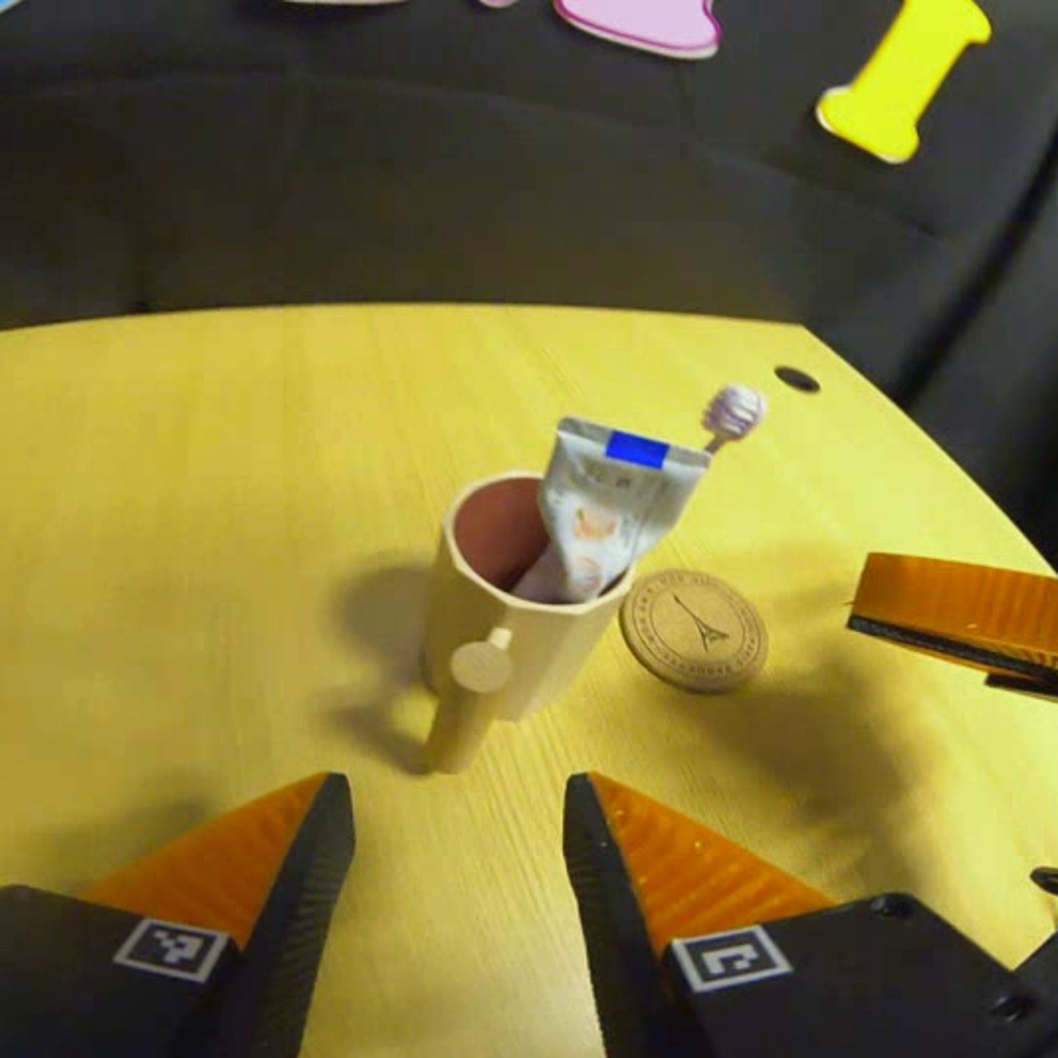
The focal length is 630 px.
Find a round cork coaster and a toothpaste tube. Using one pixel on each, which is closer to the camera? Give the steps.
Round cork coaster: at (688, 617), depth ≈ 34.9 cm
Toothpaste tube: at (619, 478), depth ≈ 19.3 cm
Depths: 19.3 < 34.9
Closer: toothpaste tube
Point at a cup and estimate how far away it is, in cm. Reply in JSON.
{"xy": [504, 646], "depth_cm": 21.6}
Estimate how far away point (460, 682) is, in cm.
19.6
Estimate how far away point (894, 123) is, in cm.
43.0
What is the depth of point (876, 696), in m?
0.32
